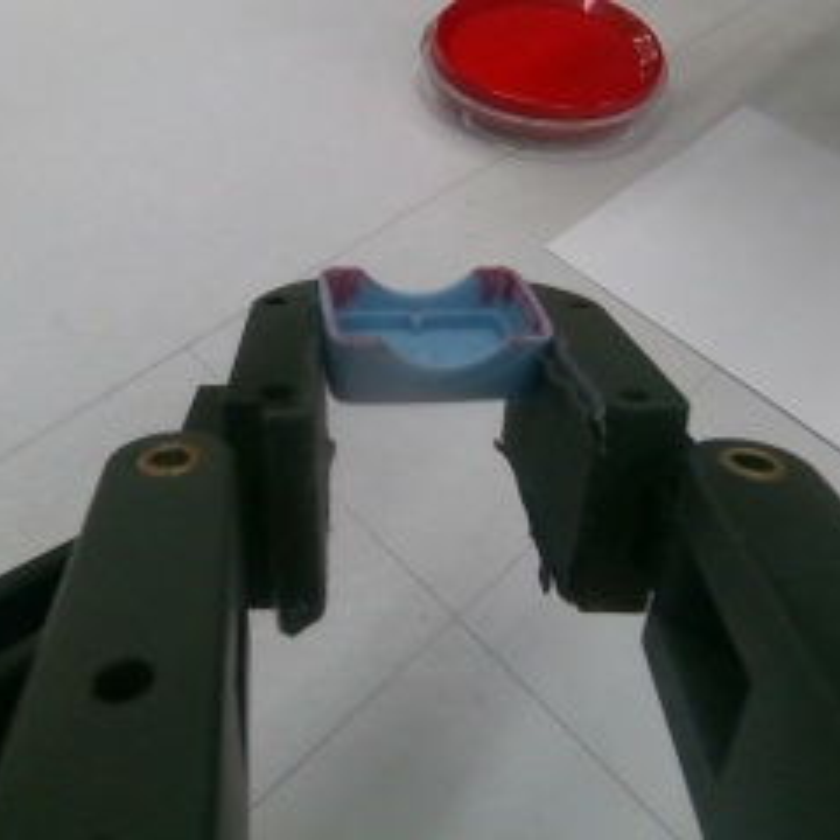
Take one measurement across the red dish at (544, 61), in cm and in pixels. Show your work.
Physical span ≈ 7.4 cm
Edges: (435, 70), (663, 70)
Span in the image = 663 - 435 = 228 px
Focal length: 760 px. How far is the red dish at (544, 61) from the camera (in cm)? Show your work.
Depth = focal length · physical span / span in the image = 760 · 7.4 / 228 = 24.7 cm
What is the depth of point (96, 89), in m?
0.249
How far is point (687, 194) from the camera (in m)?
0.228
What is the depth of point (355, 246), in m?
0.210
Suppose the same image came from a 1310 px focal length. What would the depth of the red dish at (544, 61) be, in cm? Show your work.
Depth = focal length · physical span / span in the image = 1310 · 7.4 / 228 = 42.5 cm
